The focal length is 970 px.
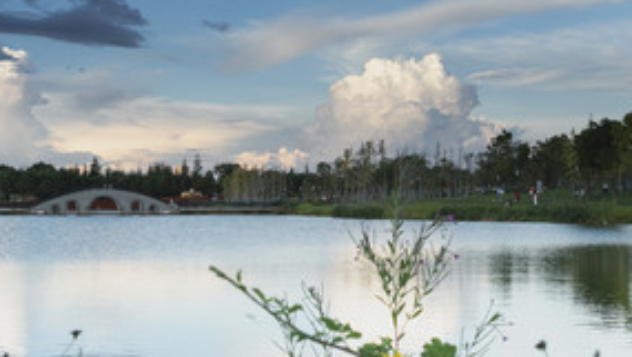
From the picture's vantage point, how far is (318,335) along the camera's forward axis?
3.70 meters

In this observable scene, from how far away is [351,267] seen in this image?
710 inches

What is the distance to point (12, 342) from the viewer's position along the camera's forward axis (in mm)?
8501

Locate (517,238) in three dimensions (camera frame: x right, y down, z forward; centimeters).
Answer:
(594, 177, 2936)

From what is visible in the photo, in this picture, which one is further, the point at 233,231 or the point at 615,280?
the point at 233,231

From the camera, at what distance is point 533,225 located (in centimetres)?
4218

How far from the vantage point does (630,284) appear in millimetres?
14331

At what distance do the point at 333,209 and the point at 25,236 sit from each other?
34.9 m

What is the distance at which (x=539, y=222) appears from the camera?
45.2m

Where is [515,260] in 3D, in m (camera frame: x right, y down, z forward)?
(3.89, 1.61, 19.46)

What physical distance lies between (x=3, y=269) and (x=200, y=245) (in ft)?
30.5

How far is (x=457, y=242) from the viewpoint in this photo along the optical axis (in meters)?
26.6

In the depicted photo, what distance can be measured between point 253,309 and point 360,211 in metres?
49.1

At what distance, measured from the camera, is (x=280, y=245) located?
25.9 meters

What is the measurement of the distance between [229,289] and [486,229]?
2495cm

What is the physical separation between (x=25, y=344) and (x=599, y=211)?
1570 inches

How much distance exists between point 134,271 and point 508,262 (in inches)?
281

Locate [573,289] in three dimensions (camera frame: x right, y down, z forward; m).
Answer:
(3.51, 1.52, 13.68)

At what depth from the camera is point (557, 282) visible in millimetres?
14697
